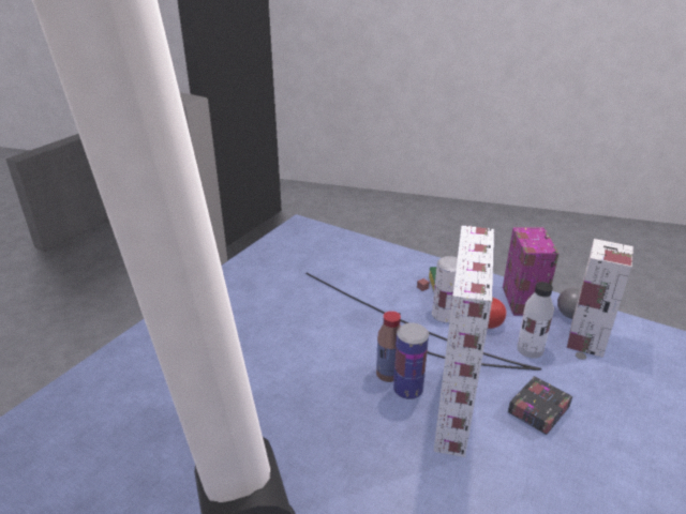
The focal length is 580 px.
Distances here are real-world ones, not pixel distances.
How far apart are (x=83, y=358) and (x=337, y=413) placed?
1783mm

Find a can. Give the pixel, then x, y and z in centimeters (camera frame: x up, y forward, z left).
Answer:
(411, 360), at (-17.1, 96.3, -11.3)

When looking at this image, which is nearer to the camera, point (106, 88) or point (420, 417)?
point (106, 88)

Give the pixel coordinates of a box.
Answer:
(465,339)

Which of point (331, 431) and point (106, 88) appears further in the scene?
point (331, 431)

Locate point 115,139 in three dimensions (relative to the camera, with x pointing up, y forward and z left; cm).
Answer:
(8.5, 42.2, 16.5)

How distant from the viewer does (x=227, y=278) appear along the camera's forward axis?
1.333 m

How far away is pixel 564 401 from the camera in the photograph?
0.976 metres

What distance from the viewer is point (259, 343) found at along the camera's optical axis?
44.98 inches

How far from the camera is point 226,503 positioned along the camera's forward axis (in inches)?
26.13

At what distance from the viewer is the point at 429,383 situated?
3.439ft

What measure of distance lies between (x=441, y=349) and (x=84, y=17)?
0.896 meters

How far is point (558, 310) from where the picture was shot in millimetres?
1234

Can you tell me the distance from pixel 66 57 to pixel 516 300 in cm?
99.4

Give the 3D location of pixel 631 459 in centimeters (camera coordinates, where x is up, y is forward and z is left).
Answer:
(-31.7, 90.8, -45.1)

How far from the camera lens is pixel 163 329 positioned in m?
0.524

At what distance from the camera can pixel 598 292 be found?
1.047m

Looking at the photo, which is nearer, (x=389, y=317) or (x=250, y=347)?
(x=389, y=317)

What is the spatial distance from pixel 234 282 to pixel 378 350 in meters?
0.441
